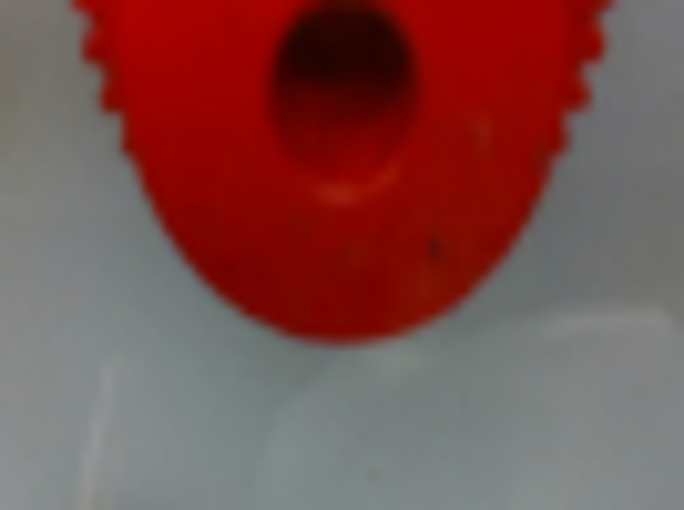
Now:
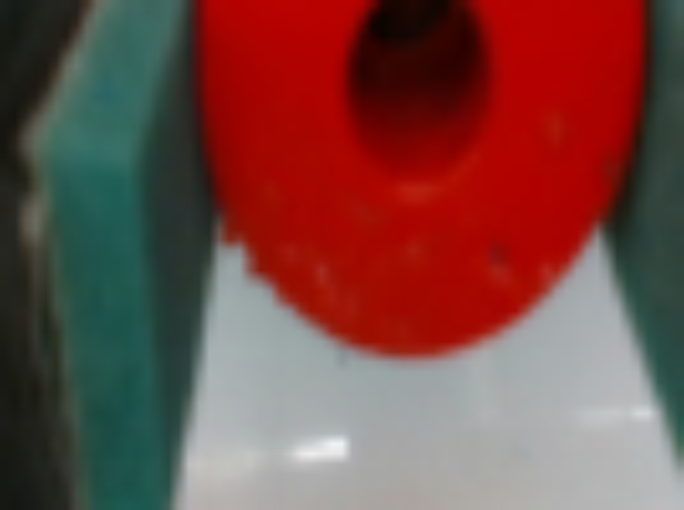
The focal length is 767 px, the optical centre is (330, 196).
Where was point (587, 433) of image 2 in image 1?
out of view
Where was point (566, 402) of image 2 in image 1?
out of view
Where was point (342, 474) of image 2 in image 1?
out of view
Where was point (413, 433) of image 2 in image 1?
out of view
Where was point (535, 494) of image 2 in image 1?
out of view
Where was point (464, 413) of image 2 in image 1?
out of view
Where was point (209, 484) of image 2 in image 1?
out of view
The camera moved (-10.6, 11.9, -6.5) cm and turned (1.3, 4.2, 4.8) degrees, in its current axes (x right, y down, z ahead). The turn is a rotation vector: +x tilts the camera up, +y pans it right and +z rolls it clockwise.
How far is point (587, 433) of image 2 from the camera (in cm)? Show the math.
Same point in image 1: out of view, so can't triangulate
Depth by eye ≈ 39.7 cm
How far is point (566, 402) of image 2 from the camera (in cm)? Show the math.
Same point in image 1: out of view, so can't triangulate
Depth by eye ≈ 39.1 cm
